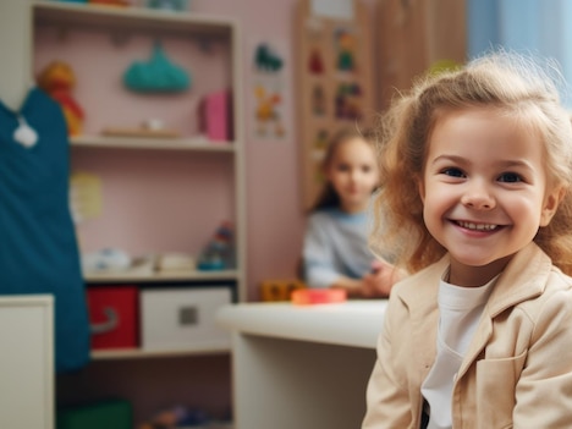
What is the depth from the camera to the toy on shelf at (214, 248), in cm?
244.3
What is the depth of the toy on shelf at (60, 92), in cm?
229.5
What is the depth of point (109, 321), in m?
2.205
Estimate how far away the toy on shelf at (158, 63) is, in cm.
245.5
